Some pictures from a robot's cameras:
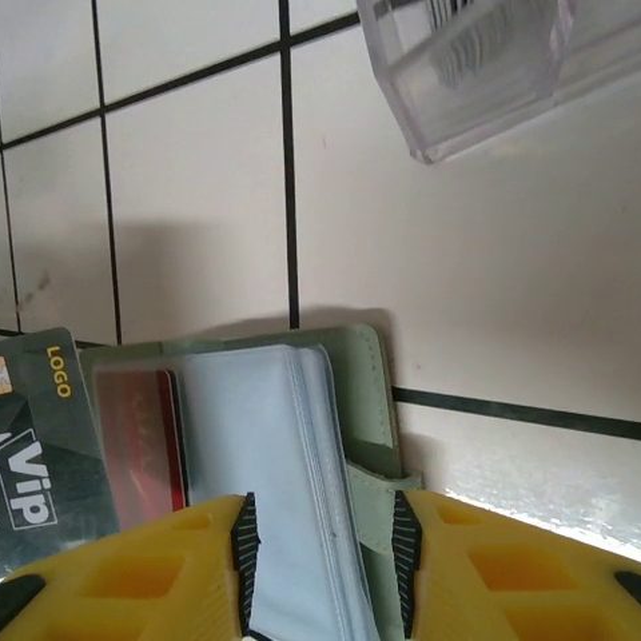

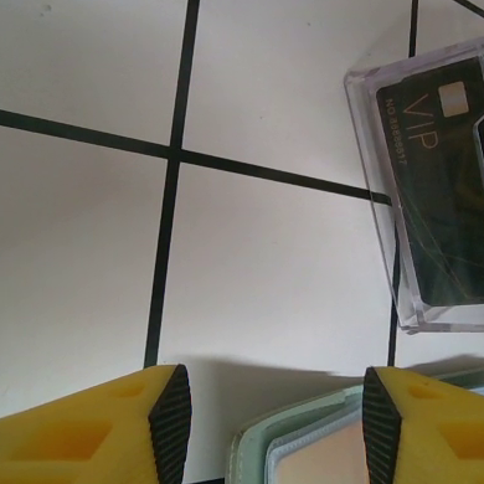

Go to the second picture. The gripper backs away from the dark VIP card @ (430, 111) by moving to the left.
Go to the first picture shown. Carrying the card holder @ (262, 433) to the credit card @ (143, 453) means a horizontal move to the left in the frame.
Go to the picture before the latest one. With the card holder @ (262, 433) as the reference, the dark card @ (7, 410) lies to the left in the picture.
